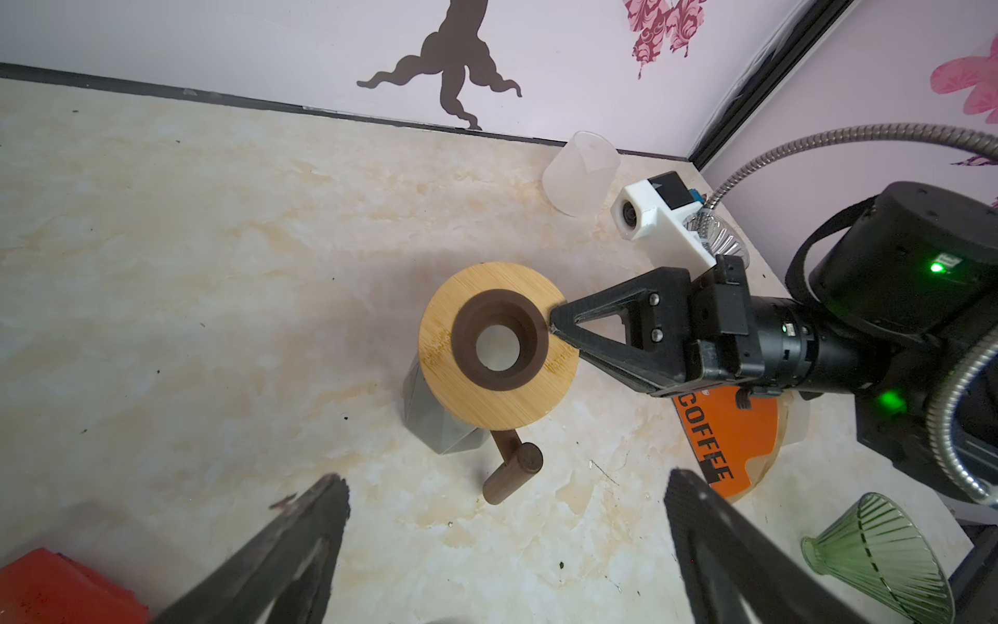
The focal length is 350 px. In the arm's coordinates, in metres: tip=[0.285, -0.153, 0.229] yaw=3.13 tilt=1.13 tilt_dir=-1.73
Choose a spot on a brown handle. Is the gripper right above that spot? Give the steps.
Brown handle: at (513, 469)
Where the gripper would land: (412, 547)
Offset right in the image ~ 0.053 m
Offset up in the image ~ 0.038 m
Image right, in the arm's axes = (cos(yaw), sin(yaw)) = (cos(3.13), sin(3.13)) = (-1.000, 0.012)
Image up, in the arm's axes = (-sin(yaw), cos(yaw)) = (-0.012, -1.000)
Move = offset right * image right + offset up * image up = 0.053 * (-1.000, 0.012) + 0.038 * (-0.012, -1.000) = (-0.053, -0.037) m
Goal = tip + move = (0.285, -0.153) + (-0.053, -0.037) = (0.232, -0.190) m
Distance to move = sqrt((-0.053)**2 + (-0.037)**2) = 0.065 m
Lined up (within 0.02 m)? 0.065 >= 0.02, so no
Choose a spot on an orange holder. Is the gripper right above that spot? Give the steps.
Orange holder: at (729, 427)
Where the gripper would land: (412, 547)
Offset right in the image ~ 0.301 m
Offset up in the image ~ 0.095 m
Image right, in the arm's axes = (cos(yaw), sin(yaw)) = (cos(3.13), sin(3.13)) = (-1.000, 0.012)
Image up, in the arm's axes = (-sin(yaw), cos(yaw)) = (-0.012, -1.000)
Move = offset right * image right + offset up * image up = 0.301 * (-1.000, 0.012) + 0.095 * (-0.012, -1.000) = (-0.302, -0.091) m
Goal = tip + move = (0.285, -0.153) + (-0.302, -0.091) = (-0.017, -0.244) m
Distance to move = sqrt((-0.302)**2 + (-0.091)**2) = 0.315 m
Lined up (within 0.02 m)? 0.315 >= 0.02, so no
